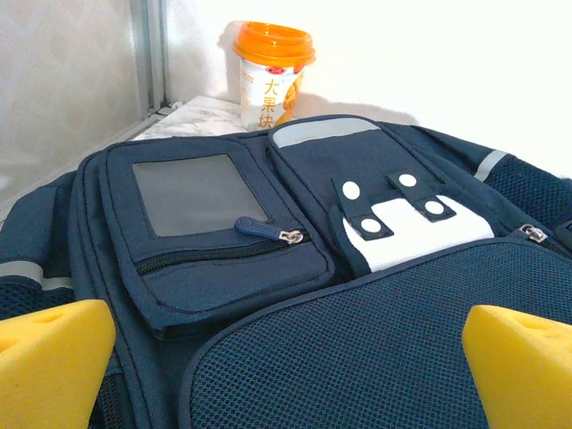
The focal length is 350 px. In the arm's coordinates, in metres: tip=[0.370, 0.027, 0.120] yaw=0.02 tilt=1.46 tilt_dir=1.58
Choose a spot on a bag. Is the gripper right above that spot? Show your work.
Bag: at (295, 268)
Spot straight below the gripper: (264, 418)
Offset right in the image ~ 0.013 m
Offset up in the image ~ 0.082 m
Image right, in the arm's axes = (cos(yaw), sin(yaw)) = (cos(0.02), sin(0.02)) = (1.000, 0.020)
Image up, in the arm's axes = (-sin(yaw), cos(yaw)) = (-0.020, 1.000)
Move = offset right * image right + offset up * image up = 0.013 * (1.000, 0.020) + 0.082 * (-0.020, 1.000) = (0.011, 0.082) m
New position = tip + move = (0.370, 0.027) + (0.011, 0.082) = (0.381, 0.109) m
Distance to move = sqrt(0.011**2 + 0.082**2) = 0.083 m
Lined up (within 0.02 m)? 0.083 >= 0.02, so no
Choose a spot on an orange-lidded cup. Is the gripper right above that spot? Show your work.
Orange-lidded cup: at (271, 75)
Spot straight below the gripper: (264, 418)
Offset right in the image ~ -0.019 m
Offset up in the image ~ 0.334 m
Image right, in the arm's axes = (cos(yaw), sin(yaw)) = (cos(0.02), sin(0.02)) = (1.000, 0.020)
Image up, in the arm's axes = (-sin(yaw), cos(yaw)) = (-0.020, 1.000)
Move = offset right * image right + offset up * image up = -0.019 * (1.000, 0.020) + 0.334 * (-0.020, 1.000) = (-0.026, 0.334) m
New position = tip + move = (0.370, 0.027) + (-0.026, 0.334) = (0.344, 0.361) m
Distance to move = sqrt((-0.026)**2 + 0.334**2) = 0.335 m
Lined up (within 0.02 m)? 0.335 >= 0.02, so no
